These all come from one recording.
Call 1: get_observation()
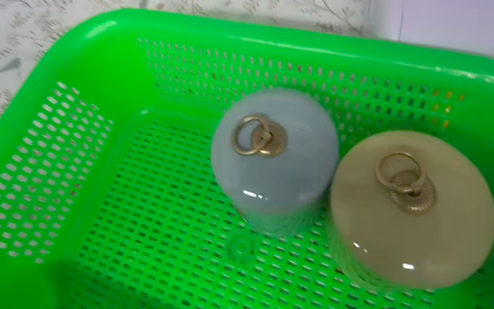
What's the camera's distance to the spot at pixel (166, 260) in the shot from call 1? approx. 28.3cm
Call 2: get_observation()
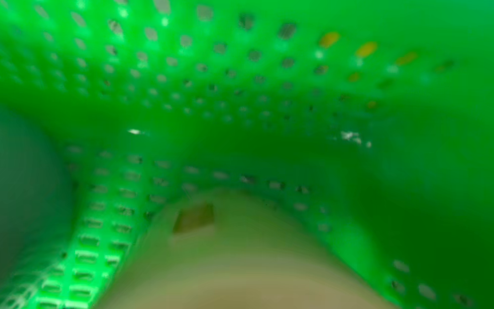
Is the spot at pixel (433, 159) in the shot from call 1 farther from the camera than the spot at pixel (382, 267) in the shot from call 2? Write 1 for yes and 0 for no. 1
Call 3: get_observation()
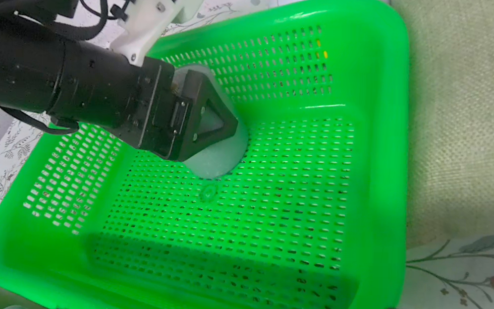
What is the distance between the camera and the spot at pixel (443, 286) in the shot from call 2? approx. 11.1cm
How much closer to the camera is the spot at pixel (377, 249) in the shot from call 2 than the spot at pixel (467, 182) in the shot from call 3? 4.3cm
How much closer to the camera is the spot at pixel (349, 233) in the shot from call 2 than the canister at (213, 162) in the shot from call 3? 20.3cm
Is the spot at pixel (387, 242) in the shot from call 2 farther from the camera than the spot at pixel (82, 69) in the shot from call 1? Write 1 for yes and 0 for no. 0
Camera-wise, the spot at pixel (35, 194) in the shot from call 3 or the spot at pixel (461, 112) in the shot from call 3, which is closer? the spot at pixel (461, 112) in the shot from call 3
